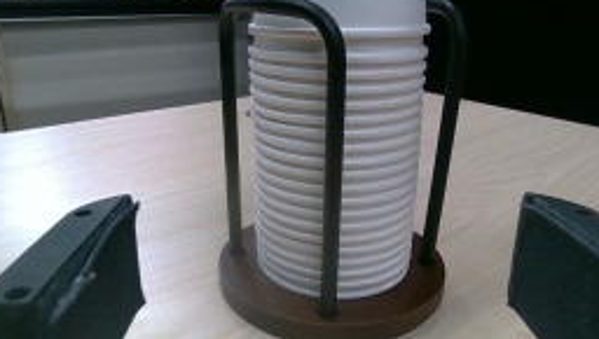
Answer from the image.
Check the photo: how much farther is the spot at pixel (167, 230) than the spot at pixel (265, 36) in centimetres?
10

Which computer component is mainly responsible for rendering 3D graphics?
The graphics processor (GPU)

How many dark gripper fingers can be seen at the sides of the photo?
There are two gripper fingers.

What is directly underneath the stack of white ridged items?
A round dark brown base

please estimate depth for the spot at pixel (54, 295)
Report lengths in centimetres.
6

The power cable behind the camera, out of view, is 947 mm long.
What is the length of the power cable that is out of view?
The power cable is 947 mm long.

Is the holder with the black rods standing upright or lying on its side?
The holder is standing upright.

Which is nearest the camera out of the ribbed rims at (380, 169) and the spot at pixel (340, 40)?
spot at pixel (340, 40)

